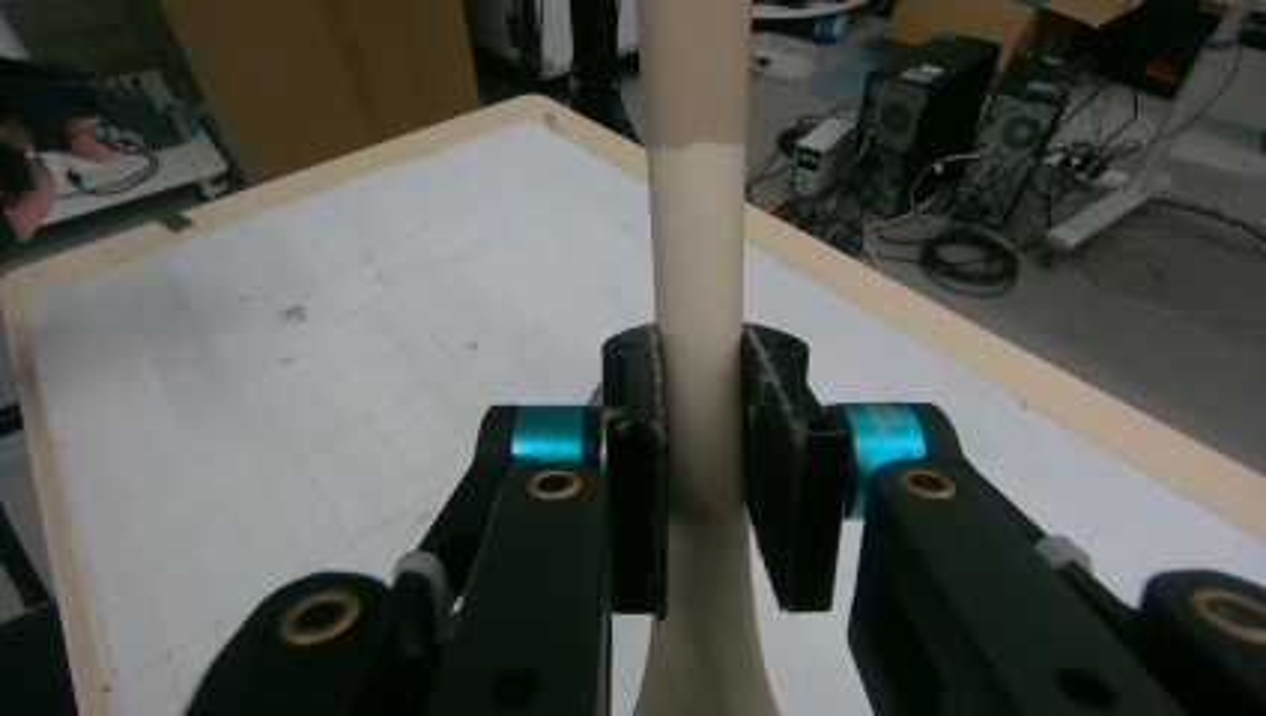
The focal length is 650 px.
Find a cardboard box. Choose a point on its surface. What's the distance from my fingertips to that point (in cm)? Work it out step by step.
Where the fingertips would meet: at (684, 395), depth ≈ 11.2 cm
Cardboard box: at (326, 76), depth ≈ 178.5 cm
Forward = object depth − fingertip depth = 178.5 − 11.2 = 167.3 cm
Right of the fingertips ≈ -85.5 cm
Down from the fingertips ≈ -78.5 cm
Total distance = √(forward² + right² + down²) = √(167.3² + (-85.5)² + (-78.5)²) = 203.6 cm
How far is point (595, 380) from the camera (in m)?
0.450
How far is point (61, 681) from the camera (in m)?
0.367
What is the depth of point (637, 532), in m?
0.077
